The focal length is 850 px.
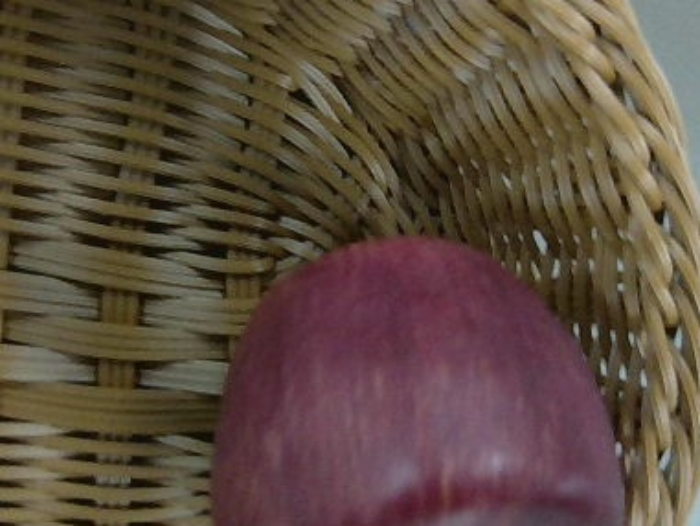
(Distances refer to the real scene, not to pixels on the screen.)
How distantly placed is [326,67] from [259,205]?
36 millimetres

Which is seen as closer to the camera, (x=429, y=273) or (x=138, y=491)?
(x=429, y=273)

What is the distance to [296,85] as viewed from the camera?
0.669 feet

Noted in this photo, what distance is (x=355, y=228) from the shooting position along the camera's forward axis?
0.688ft

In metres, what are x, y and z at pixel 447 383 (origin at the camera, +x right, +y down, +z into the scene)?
(0.017, 0.021, 0.150)

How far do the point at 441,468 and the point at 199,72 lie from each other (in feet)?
0.356

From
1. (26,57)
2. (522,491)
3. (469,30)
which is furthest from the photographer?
(26,57)

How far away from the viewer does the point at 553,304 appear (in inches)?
7.63

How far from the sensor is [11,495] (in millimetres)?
202

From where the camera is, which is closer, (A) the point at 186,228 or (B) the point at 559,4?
(B) the point at 559,4

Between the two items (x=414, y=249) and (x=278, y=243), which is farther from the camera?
(x=278, y=243)

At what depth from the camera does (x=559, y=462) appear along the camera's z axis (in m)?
0.151

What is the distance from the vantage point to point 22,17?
0.191 meters

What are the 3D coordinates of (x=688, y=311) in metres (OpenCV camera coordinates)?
(0.068, 0.010, 0.169)

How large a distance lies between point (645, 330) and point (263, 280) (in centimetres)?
8.9

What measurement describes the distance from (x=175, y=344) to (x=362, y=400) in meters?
0.070

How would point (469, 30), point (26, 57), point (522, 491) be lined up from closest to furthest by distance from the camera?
1. point (522, 491)
2. point (469, 30)
3. point (26, 57)

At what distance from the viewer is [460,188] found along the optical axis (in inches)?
8.14

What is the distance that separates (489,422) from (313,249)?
76 mm

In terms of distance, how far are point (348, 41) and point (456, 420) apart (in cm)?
9.1

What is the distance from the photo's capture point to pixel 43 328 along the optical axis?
20.0cm

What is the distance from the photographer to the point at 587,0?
6.13 inches

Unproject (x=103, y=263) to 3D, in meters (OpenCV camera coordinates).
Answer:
(-0.057, 0.000, 0.199)
